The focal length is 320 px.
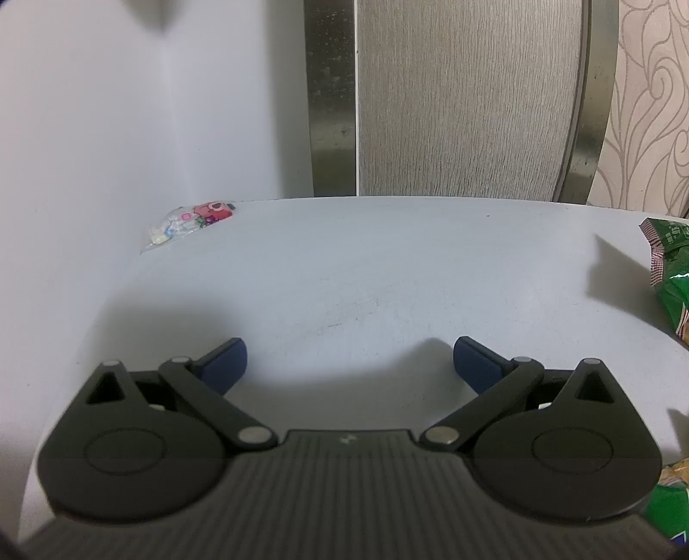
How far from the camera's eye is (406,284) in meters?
0.20

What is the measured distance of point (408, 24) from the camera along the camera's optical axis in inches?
10.13

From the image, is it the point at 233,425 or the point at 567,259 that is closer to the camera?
the point at 233,425

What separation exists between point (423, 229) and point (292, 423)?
0.576 feet

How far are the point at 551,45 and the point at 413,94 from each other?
0.621 feet

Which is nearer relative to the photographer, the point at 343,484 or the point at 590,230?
the point at 343,484

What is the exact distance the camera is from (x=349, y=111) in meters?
0.32

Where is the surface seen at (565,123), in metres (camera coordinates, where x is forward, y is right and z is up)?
(0.305, 0.272, 0.178)

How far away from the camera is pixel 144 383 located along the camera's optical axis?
7.6 cm

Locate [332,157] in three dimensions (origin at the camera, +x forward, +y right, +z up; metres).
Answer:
(0.348, -0.019, 0.121)

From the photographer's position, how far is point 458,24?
25.2 centimetres

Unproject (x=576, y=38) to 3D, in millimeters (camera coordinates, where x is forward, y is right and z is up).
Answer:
(234, 272, 271)

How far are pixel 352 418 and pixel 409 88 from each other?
317mm

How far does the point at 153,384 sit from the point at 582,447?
111 millimetres

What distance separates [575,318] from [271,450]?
7.75 inches

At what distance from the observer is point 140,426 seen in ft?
0.17

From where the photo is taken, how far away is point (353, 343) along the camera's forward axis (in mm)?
161

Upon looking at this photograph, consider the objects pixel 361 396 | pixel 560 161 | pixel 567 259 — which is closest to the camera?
pixel 361 396

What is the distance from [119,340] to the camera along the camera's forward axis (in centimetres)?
15.2

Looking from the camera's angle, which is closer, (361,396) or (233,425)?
(233,425)

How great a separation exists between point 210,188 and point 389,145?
262mm

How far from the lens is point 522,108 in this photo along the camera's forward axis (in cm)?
30.4

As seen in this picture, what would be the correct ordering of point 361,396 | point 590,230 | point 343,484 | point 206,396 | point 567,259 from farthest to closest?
point 590,230 → point 567,259 → point 361,396 → point 206,396 → point 343,484
